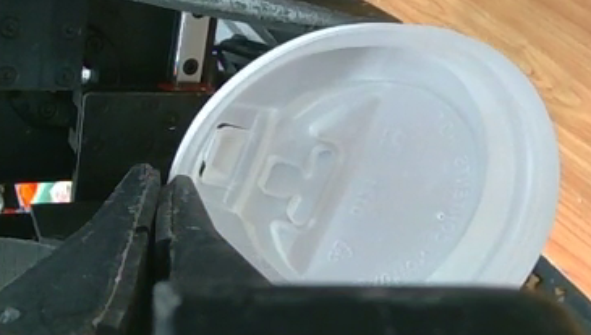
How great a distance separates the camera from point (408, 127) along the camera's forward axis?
6.44 inches

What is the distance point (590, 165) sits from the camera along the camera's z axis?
405 mm

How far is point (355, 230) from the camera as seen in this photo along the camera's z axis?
172 millimetres

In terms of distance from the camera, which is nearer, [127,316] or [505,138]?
[127,316]

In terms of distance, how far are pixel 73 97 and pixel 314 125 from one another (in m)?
0.096

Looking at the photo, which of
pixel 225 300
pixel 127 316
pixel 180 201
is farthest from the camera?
pixel 180 201

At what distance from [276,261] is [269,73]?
0.153ft

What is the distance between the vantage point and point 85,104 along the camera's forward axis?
20.6 cm

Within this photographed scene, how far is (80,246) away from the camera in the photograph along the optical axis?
3.76 inches

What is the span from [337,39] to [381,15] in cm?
2.4

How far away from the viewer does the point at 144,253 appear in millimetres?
96

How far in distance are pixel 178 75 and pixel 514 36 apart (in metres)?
0.280

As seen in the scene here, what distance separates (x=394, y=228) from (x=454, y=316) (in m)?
0.138

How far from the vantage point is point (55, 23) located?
195 millimetres

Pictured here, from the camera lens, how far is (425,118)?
163mm

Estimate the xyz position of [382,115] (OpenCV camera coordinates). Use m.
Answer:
(0.019, -0.012, 0.161)

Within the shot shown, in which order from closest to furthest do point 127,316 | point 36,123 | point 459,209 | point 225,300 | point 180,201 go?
1. point 225,300
2. point 127,316
3. point 180,201
4. point 459,209
5. point 36,123

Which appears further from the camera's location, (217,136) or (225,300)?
(217,136)

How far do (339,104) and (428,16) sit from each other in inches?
14.41

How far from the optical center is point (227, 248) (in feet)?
0.323

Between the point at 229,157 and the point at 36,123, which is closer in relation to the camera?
the point at 229,157

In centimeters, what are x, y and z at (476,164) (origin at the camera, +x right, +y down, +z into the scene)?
(4.1, -0.1, 16.9)

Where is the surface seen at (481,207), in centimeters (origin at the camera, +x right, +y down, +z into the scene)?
(4.3, 0.9, 17.3)
